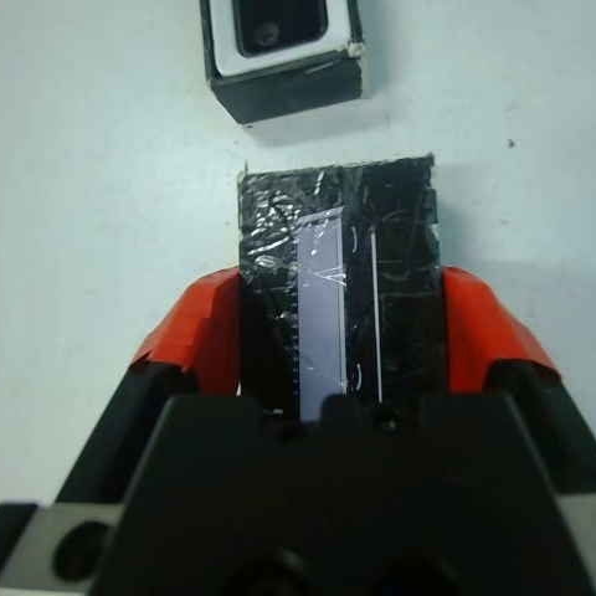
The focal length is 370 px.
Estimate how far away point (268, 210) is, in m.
0.110
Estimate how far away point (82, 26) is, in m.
0.155
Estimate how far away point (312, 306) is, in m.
0.105
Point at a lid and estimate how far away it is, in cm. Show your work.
Pixel: (338, 237)
Edge pixels: (242, 298), (442, 282)
Span in pixels = √((442 − 242)² + (298 − 282)²) = 201 px
Real span ≈ 5.7 cm
Depth = focal length × real span ÷ span in pixels = 370 × 5.7 ÷ 201 = 10.5 cm
